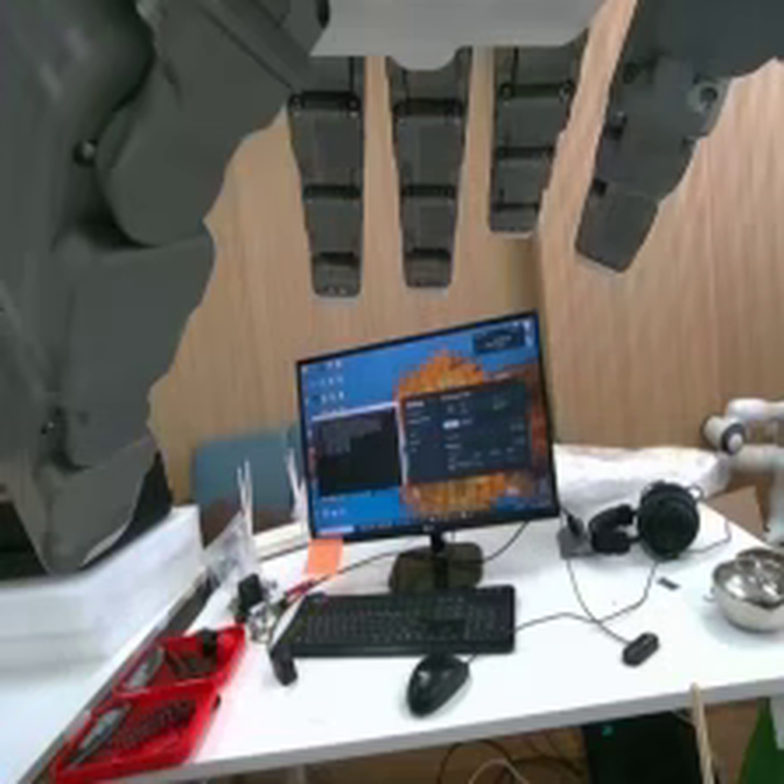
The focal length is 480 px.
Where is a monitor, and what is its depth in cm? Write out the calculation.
Position in the image: (435, 435)
Edges: (306, 458), (546, 432)
Apparent size = √((546 - 306)² + (458 - 432)²) = 241 px
Physical size ≈ 53.1 cm
Depth = focal length × physical size / apparent size = 480 × 53.1 / 241 = 105.8 cm
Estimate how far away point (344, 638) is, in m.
0.882
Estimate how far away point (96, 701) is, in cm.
89.0
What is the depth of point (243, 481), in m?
1.367
